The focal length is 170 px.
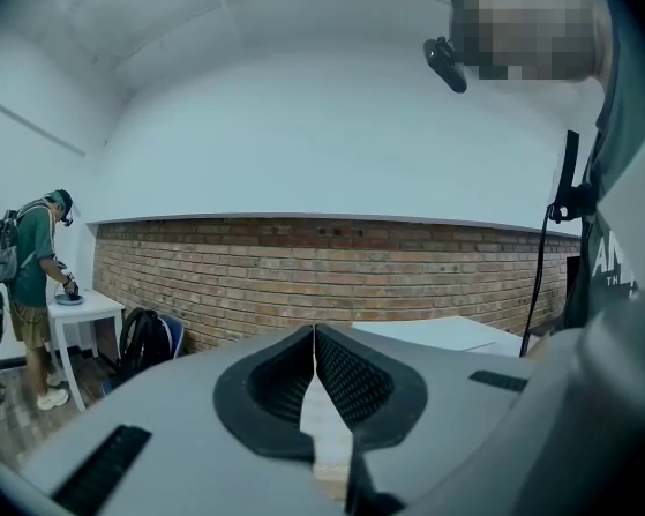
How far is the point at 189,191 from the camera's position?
763mm

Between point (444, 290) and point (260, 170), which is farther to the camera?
point (444, 290)

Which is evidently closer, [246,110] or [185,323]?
[246,110]

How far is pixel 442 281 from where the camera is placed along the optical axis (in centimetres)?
84.0

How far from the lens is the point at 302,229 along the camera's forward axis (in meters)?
0.88

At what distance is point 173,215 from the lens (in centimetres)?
76.4

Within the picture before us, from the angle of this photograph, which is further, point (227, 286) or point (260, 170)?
point (227, 286)

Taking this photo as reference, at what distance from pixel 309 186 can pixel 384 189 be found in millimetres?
344

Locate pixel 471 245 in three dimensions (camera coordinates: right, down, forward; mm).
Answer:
(861, -58, 847)

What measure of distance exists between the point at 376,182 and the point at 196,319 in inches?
48.45

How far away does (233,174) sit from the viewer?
76.1 centimetres

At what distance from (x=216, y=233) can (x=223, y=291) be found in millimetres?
336

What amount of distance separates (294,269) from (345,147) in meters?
0.66

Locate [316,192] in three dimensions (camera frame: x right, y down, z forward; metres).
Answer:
(-0.024, -0.296, 0.747)

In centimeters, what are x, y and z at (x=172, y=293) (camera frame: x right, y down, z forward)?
(-94.6, 24.7, 88.2)

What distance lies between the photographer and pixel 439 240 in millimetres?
855

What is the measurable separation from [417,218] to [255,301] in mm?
897

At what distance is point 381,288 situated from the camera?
2.786 ft

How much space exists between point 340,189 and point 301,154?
272mm

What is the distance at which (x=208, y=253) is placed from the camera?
2.925 feet

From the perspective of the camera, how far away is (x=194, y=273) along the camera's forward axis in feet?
2.91
